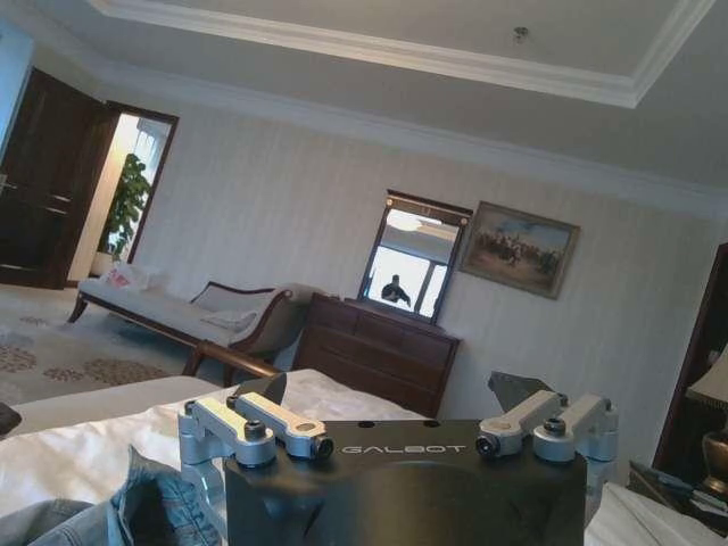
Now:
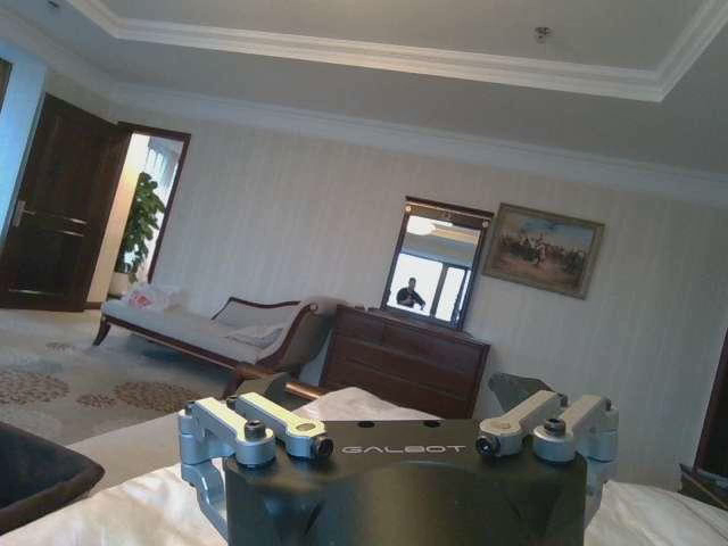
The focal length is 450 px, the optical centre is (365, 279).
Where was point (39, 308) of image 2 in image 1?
[17, 283]
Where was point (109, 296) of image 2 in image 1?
[90, 275]
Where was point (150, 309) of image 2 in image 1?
[128, 289]
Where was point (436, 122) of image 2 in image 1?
[420, 117]
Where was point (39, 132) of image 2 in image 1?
[24, 106]
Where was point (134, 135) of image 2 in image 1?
[123, 116]
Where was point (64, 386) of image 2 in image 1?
[32, 358]
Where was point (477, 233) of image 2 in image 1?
[455, 230]
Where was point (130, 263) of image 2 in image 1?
[114, 244]
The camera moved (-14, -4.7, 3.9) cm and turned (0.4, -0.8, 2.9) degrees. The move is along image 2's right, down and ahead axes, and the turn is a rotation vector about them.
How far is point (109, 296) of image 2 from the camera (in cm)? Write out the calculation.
In image 1: (90, 275)
Lens distortion: small
Corrected for the turn = (90, 275) rotated by (-0.4, 0.8, -2.9) degrees = (99, 292)
Parallax in x = 99 - 109 = -10 px
Pixels from centre = 99 - 365 = -266 px
Depth = (focal length * move right - pixels from centre * move ahead) / parallax = (450 * (-14) - (-266) * 3.9) / (-10) = (-6300 - (-1037.4)) / (-10) = -5262.6 / (-10) = 526.3 cm
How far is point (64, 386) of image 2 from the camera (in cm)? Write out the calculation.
In image 1: (32, 358)
Lens distortion: small
Corrected for the turn = (32, 358) rotated by (-0.4, 0.8, -2.9) degrees = (46, 377)
Parallax in x = 46 - 64 = -18 px
Pixels from centre = 46 - 365 = -319 px
Depth = (focal length * move right - pixels from centre * move ahead) / parallax = (450 * (-14) - (-319) * 3.9) / (-18) = (-6300 - (-1244.1)) / (-18) = -5055.9 / (-18) = 280.9 cm
